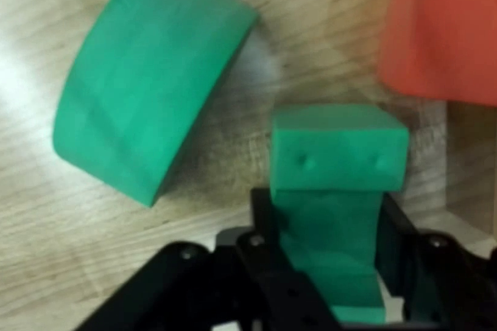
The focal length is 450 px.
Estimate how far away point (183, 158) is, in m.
0.172
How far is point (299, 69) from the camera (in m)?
0.157
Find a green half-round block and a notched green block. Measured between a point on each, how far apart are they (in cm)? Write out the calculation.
Green half-round block: pixel (165, 38), depth ≈ 12.0 cm
Notched green block: pixel (339, 141), depth ≈ 13.0 cm
Gap across the image ≈ 5.6 cm
Depth gap = 13.0 − 12.0 = 1.0 cm
Straight-line distance = √(gap across the image² + depth gap²) = √(5.6² + 1.0²) = 5.7 cm
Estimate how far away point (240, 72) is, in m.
0.160
